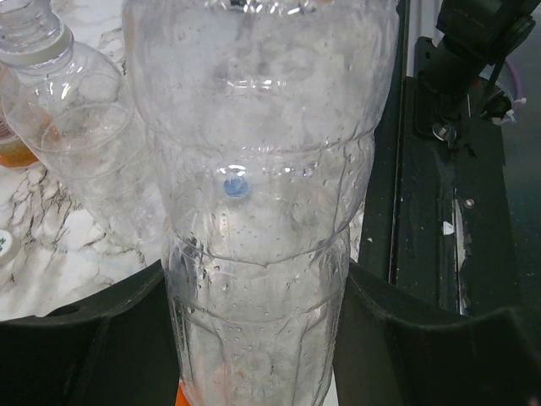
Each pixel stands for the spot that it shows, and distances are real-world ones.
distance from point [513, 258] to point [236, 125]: 37.9cm.
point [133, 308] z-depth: 7.8cm.
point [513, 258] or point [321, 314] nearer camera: Point [321, 314].
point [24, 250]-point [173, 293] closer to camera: Point [173, 293].
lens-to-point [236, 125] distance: 5.9cm.
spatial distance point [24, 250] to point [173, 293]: 27.2cm.
